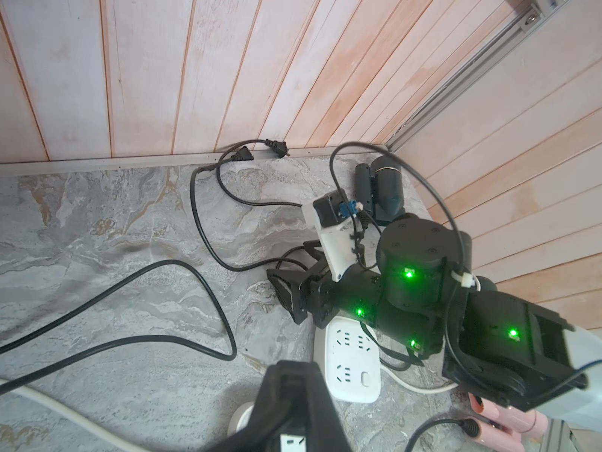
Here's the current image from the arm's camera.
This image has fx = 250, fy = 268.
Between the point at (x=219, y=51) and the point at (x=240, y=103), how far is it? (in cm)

8.4 centimetres

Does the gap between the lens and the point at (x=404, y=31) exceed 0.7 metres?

nope

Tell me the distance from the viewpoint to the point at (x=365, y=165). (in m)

0.556 metres

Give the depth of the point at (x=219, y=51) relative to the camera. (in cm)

28.6 centimetres

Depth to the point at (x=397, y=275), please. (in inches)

8.1 inches

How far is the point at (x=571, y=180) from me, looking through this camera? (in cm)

53.8 centimetres

